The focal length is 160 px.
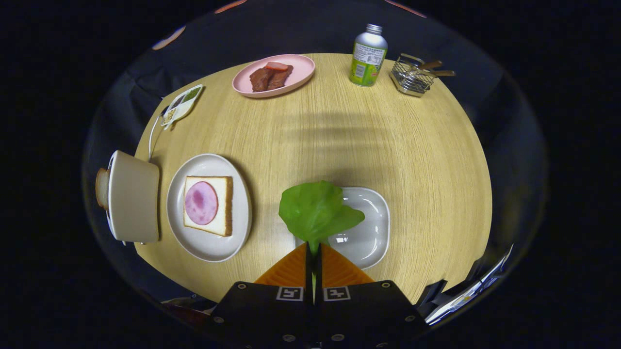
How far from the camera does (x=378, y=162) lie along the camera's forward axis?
24.4 centimetres

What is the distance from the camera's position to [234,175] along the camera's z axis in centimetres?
23.9

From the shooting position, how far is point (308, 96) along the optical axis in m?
0.288

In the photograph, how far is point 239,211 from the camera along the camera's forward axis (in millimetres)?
229

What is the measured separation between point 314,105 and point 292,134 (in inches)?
3.39

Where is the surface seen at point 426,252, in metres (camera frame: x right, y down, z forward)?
(0.194, 0.143, 0.199)

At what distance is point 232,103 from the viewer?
0.300 metres

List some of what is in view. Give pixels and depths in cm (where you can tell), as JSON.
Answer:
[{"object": "tray", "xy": [373, 228], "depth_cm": 21.7}, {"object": "bread", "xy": [208, 205], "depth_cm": 21.6}, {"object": "leafy greens", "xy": [315, 209]}]

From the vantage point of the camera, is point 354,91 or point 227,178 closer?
point 227,178

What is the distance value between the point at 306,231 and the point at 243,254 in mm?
160

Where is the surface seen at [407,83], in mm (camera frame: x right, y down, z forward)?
(203, -248, 241)

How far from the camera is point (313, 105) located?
0.280m

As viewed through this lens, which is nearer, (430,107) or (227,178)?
(227,178)

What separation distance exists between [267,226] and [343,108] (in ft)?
0.907

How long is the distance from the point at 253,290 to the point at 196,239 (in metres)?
0.255

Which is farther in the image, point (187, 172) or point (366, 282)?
point (187, 172)

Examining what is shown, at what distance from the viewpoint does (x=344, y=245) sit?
213 mm

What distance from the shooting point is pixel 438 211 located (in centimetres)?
21.6
